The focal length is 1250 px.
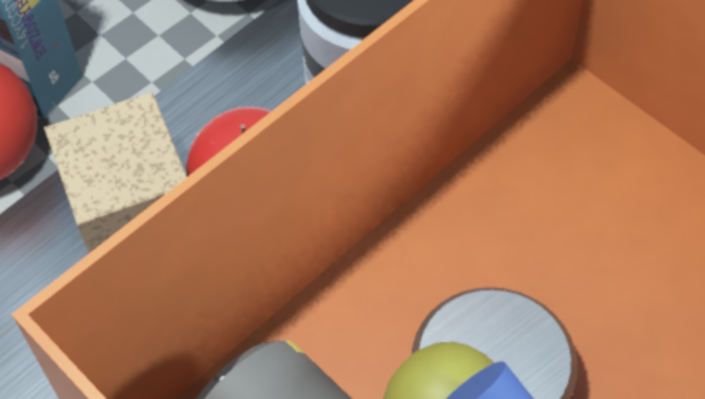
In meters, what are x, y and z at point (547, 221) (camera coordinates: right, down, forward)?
(0.112, 0.013, 0.722)

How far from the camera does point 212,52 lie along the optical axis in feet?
2.615

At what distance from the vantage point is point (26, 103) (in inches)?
28.30

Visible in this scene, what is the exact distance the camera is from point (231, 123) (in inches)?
27.09

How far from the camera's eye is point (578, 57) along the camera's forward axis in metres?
0.777

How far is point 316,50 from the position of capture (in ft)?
2.285

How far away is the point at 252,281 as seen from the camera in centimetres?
64.8

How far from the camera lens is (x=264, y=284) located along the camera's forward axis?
2.168 ft

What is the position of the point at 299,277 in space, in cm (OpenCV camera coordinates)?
(-2.9, 4.3, 68.9)

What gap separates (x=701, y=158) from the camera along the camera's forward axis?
0.742m

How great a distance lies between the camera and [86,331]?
55.4cm
